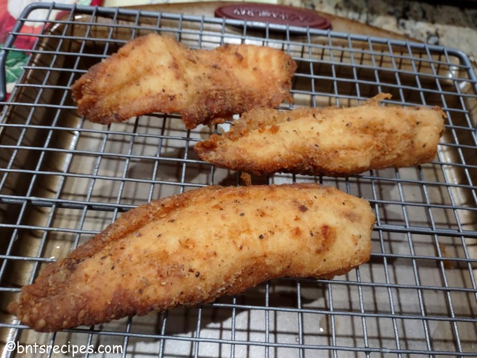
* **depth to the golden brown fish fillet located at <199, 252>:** 190 millimetres.
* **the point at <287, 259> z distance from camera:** 198 millimetres.
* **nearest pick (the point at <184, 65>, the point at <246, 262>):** The point at <246, 262>.
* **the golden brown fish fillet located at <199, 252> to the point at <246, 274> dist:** 24 millimetres.
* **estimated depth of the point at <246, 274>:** 196 millimetres.
